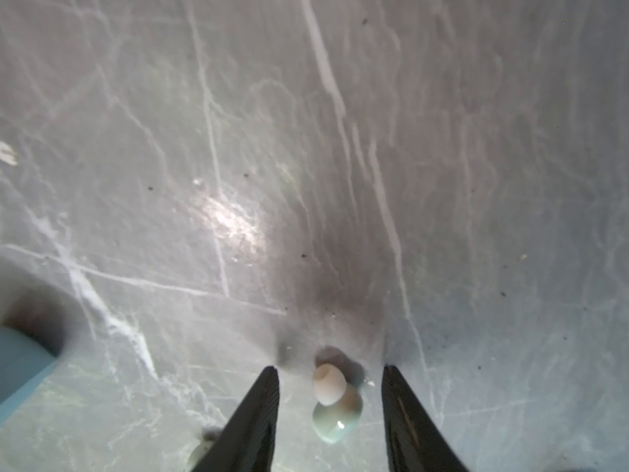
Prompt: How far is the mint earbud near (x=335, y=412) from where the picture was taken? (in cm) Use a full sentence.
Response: From the viewpoint of this photo, the mint earbud near (x=335, y=412) is 9.7 centimetres away.

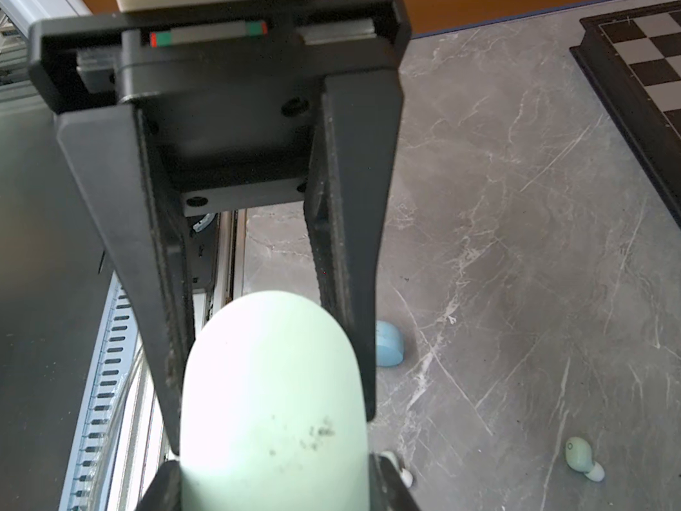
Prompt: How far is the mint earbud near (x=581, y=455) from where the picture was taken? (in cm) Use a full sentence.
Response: From the viewpoint of this photo, the mint earbud near (x=581, y=455) is 34.0 centimetres away.

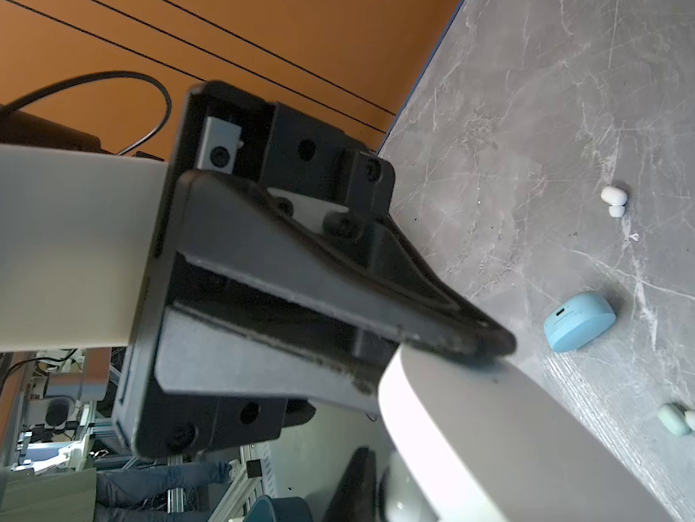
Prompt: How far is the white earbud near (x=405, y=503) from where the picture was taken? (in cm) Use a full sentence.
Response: From the viewpoint of this photo, the white earbud near (x=405, y=503) is 8.6 centimetres away.

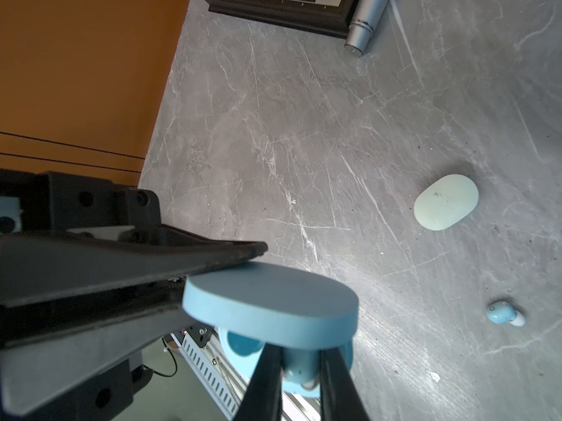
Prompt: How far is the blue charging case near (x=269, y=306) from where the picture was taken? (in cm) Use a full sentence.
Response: From the viewpoint of this photo, the blue charging case near (x=269, y=306) is 6.9 centimetres away.

